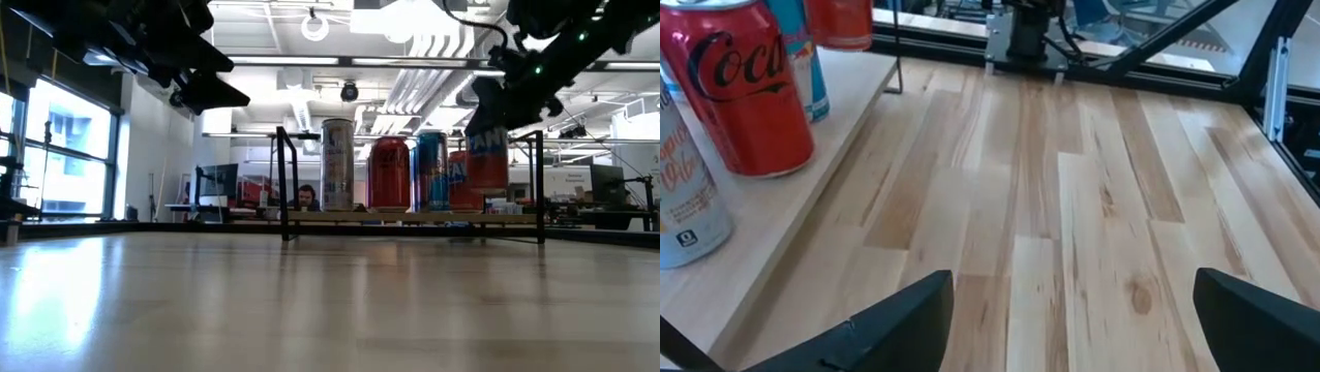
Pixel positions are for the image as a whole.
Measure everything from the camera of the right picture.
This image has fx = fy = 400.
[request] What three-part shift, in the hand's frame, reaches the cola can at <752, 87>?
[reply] left: 7.8 inches / up: 1.9 inches / forward: 6.8 inches
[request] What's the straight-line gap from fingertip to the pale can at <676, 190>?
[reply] 9.2 inches
